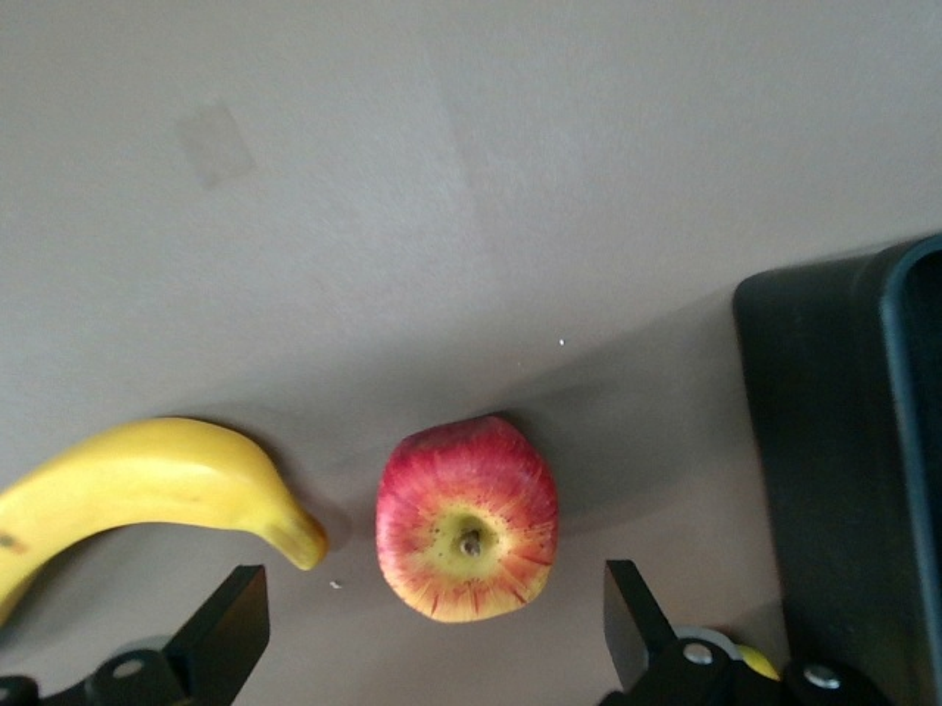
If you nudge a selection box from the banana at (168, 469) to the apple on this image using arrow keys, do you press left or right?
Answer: Right.
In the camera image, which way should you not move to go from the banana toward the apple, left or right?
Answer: Left.
